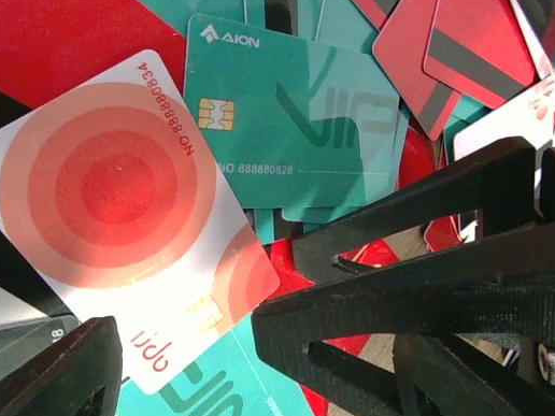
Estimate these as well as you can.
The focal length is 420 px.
Query: Viewed from the camera, which direction does the red card near (3, 22) move if it trades places with the white card near (111, 194): right or left? Answer in JSON.
Result: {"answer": "right"}
Query: Reading the image from its top edge downward, does the red card near (3, 22) come before the white card near (111, 194)? Answer in JSON.
Result: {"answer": "yes"}
Query: If this photo were converted to a disparity image with closer points shown lighter, which would be lighter, the red card near (3, 22) or the teal-green card near (304, 118)? Answer in JSON.
Result: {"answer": "the red card"}
Query: After rotating the image 360 degrees, is the red card near (3, 22) on the left or right of the teal-green card near (304, 118)? Answer in JSON.
Result: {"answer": "left"}
Query: If a fog effect that thickens with distance were added to this image, which of the teal-green card near (304, 118) or the red card near (3, 22) would look more washed out? Answer in JSON.
Result: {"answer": "the teal-green card"}
Query: Which side edge, left or right, would the white card near (111, 194) leave the frame through if it took the longest horizontal path out? Answer in JSON.
Result: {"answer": "right"}
